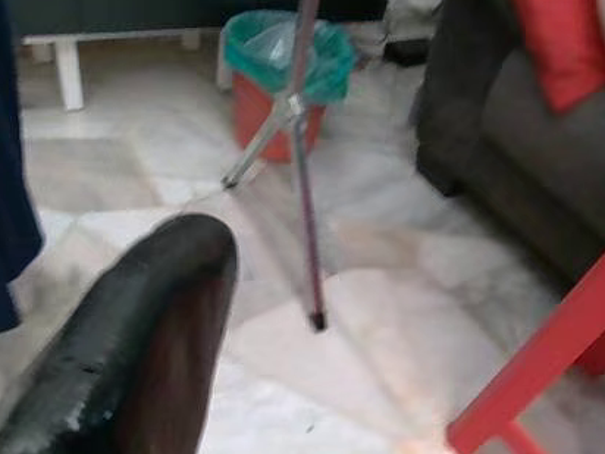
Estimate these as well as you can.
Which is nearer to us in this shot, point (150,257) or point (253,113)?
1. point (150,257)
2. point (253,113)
1
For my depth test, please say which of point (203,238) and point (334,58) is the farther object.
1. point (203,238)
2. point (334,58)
2
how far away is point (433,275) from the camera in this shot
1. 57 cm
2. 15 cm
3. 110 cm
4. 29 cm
3
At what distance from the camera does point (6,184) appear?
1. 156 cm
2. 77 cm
2
